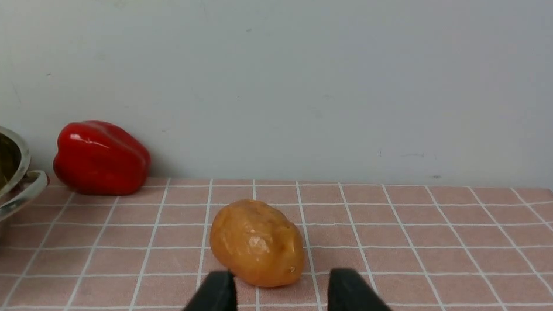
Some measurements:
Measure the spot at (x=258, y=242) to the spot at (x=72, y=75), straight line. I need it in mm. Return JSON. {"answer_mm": 290}
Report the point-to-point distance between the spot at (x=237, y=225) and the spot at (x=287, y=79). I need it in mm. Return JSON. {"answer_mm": 199}
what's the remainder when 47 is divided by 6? The remainder is 5, since 6 times 7 is 42.
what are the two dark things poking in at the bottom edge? the gripper's fingers
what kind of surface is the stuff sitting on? a brownish tiled counter
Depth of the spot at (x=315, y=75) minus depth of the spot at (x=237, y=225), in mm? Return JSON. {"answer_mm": 143}
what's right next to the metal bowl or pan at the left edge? a red bell pepper
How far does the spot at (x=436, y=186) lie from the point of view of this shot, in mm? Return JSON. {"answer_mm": 553}
